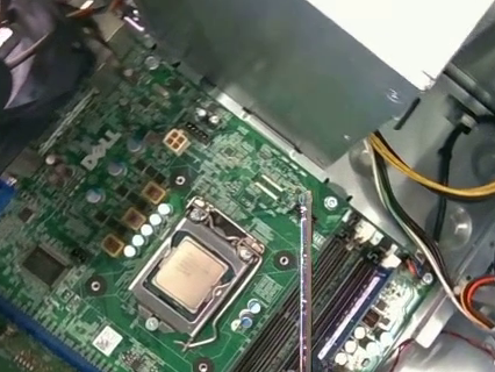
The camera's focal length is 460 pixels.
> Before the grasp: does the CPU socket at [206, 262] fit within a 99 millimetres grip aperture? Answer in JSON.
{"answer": true}
